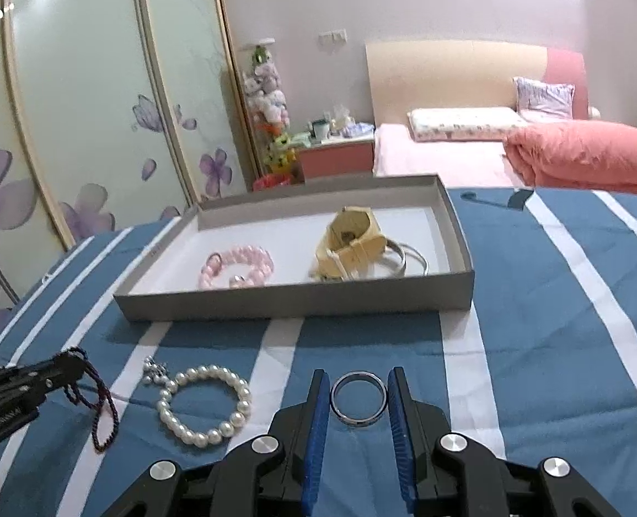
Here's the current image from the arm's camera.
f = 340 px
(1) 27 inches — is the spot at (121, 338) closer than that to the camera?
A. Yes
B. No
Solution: A
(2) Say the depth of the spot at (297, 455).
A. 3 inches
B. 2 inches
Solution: A
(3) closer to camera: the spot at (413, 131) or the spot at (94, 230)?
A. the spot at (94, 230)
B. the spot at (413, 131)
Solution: A
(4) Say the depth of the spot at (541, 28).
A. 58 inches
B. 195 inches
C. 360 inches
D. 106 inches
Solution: A
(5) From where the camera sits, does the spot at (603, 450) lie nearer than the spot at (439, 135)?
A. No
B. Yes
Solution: B
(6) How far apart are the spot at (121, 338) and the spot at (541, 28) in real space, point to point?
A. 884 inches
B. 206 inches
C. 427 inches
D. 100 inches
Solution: D
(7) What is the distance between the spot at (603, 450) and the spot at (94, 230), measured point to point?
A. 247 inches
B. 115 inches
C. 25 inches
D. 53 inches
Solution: D
